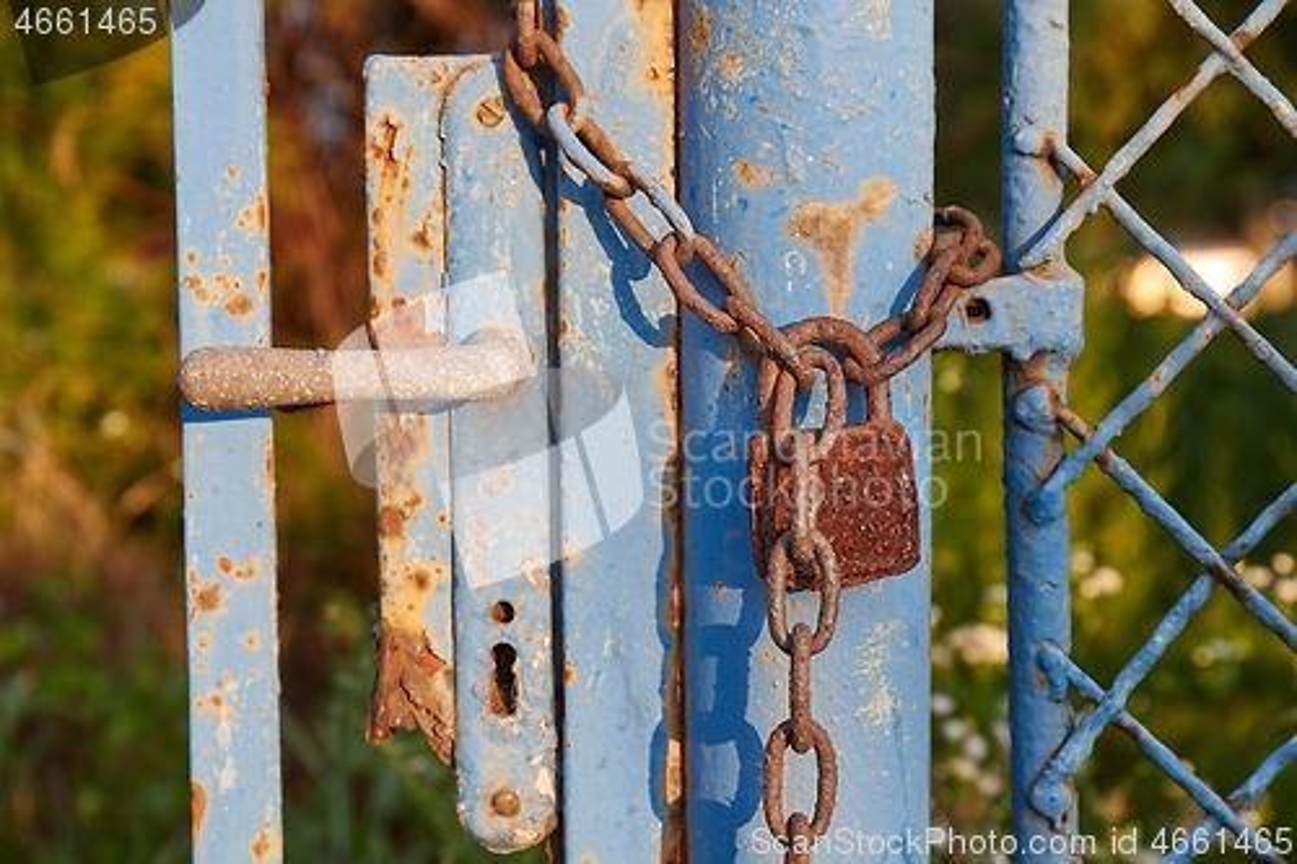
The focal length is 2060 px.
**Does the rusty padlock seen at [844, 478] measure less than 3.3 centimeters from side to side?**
no

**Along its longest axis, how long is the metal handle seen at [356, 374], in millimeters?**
113 millimeters

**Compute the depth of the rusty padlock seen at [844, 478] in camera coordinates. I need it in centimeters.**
64.7 centimeters

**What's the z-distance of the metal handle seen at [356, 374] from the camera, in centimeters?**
65.6 centimeters

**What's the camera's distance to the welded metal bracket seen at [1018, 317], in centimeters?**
68.6 centimeters

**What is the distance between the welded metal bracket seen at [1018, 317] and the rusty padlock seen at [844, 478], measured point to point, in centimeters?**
9.0 centimeters

